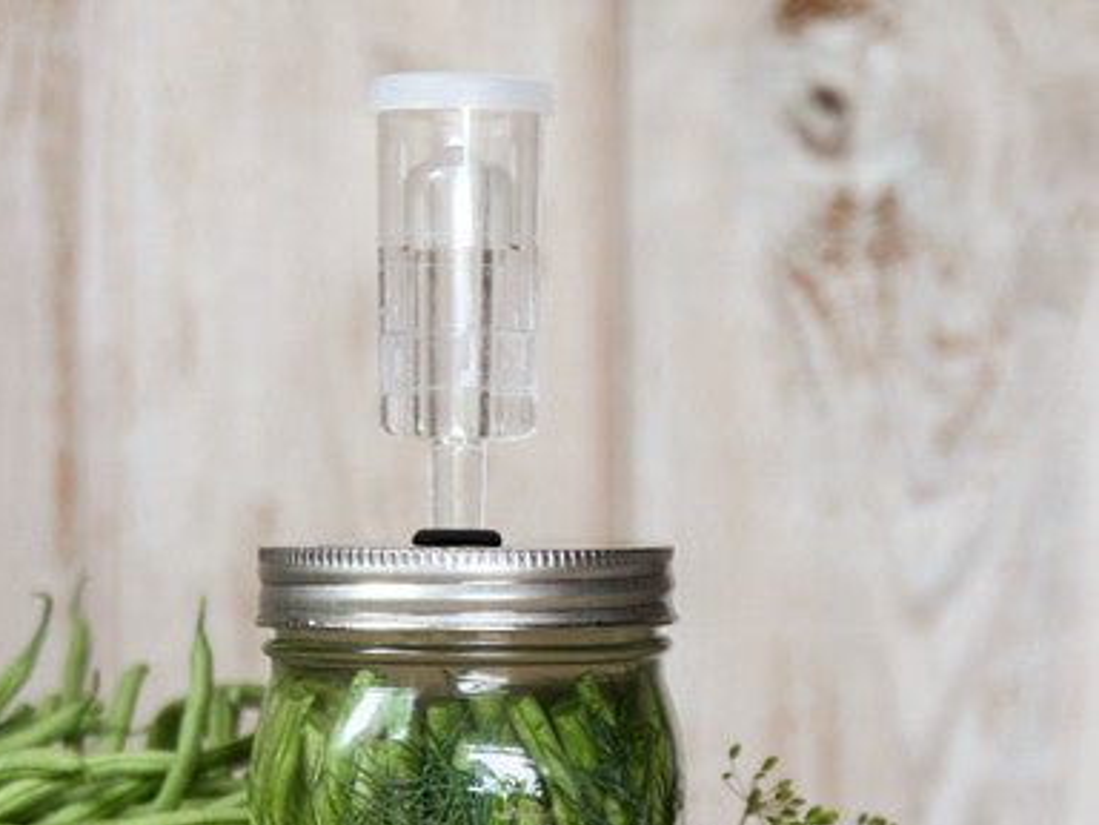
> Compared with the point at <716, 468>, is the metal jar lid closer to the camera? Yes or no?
Yes
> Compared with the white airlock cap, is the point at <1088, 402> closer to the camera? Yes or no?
No
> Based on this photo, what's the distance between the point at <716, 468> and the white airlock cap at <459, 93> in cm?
24.2 centimeters
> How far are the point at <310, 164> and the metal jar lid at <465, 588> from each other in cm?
28.7 centimeters
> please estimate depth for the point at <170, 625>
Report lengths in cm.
105.8 centimeters
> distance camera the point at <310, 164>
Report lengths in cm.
105.7 centimeters
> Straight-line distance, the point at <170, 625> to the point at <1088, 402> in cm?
26.0 centimeters
